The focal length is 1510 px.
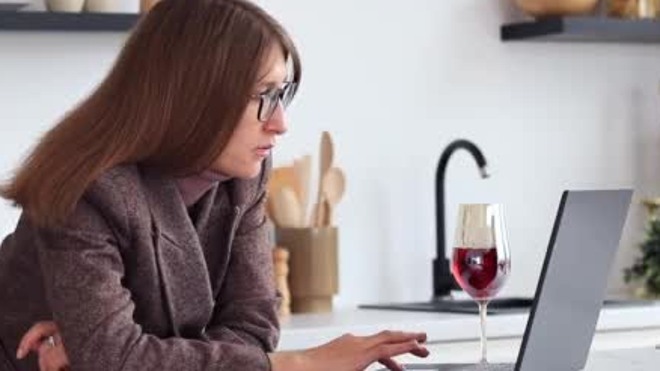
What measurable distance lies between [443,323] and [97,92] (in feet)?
5.05

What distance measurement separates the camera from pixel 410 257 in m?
4.02

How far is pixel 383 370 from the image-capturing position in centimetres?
202

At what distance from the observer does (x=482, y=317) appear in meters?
1.87

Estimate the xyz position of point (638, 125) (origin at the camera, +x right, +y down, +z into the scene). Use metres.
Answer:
(0.88, -0.17, 4.35)

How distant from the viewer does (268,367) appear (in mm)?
1821

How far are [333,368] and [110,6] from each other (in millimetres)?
1891

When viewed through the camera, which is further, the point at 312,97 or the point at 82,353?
the point at 312,97

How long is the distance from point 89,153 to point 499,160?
2.35 meters

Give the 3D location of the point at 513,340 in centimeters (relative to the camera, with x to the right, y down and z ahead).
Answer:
(42, 35, 346)

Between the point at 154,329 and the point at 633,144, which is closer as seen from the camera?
the point at 154,329

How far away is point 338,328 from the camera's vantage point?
325cm

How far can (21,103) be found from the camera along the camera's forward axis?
3.55 meters

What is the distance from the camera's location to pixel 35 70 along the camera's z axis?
357 centimetres

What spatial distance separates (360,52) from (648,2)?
833 mm

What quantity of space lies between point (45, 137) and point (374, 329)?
149 centimetres

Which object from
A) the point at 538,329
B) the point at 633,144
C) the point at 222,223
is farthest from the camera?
the point at 633,144

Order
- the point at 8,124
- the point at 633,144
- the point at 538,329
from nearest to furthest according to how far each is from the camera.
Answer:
the point at 538,329 → the point at 8,124 → the point at 633,144

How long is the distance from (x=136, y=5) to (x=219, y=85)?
69.9 inches

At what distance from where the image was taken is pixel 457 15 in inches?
160

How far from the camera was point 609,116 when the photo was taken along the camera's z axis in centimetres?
431

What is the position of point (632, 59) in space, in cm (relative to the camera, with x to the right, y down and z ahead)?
(86, -36, 433)
